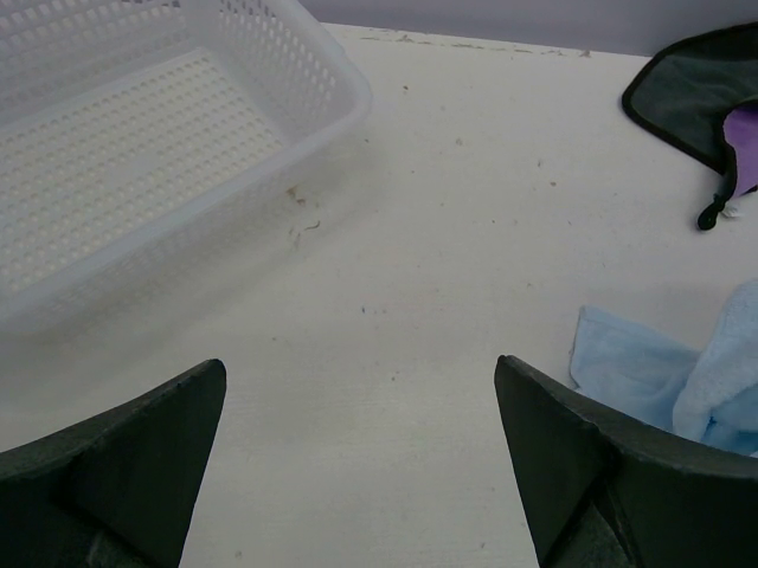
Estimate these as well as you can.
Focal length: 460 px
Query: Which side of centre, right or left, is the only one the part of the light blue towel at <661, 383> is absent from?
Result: left
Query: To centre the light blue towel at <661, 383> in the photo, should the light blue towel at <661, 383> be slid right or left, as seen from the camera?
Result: left
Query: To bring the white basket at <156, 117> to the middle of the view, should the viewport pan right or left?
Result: left
